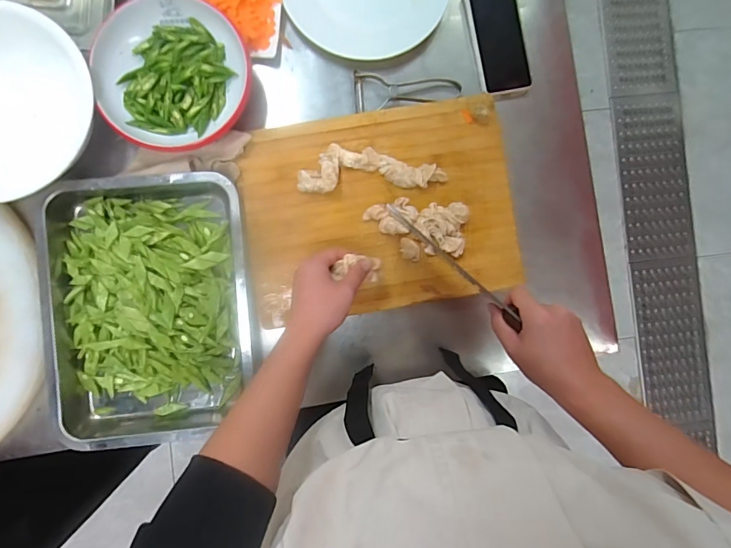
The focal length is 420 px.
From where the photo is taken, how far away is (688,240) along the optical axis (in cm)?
148.5

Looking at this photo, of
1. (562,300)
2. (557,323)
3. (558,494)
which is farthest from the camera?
(562,300)

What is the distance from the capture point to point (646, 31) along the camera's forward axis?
1.449 m

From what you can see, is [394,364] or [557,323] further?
[394,364]

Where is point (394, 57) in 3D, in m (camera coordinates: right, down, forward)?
(0.041, -0.314, 0.595)

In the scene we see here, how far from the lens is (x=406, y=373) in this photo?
2.157 feet

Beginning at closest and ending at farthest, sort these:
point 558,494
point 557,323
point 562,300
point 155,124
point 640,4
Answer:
point 558,494
point 557,323
point 155,124
point 562,300
point 640,4

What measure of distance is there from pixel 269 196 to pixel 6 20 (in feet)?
1.257

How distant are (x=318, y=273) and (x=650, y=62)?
5.354 feet

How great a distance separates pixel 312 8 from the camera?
1.915 feet

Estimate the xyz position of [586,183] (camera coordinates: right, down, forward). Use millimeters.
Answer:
(335, -138, 638)

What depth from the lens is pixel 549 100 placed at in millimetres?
626

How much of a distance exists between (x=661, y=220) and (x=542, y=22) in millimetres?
1163

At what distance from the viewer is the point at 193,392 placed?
613 millimetres

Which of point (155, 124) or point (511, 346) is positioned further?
point (155, 124)

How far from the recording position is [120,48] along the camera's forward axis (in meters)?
0.530

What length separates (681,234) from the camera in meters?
1.477

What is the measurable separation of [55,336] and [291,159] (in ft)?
1.295

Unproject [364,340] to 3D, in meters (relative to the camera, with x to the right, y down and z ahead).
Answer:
(-0.002, 0.096, 0.623)

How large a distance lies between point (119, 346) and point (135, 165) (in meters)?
0.249

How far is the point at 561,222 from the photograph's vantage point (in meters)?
0.633

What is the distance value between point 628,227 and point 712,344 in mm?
527

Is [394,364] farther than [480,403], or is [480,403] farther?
[394,364]
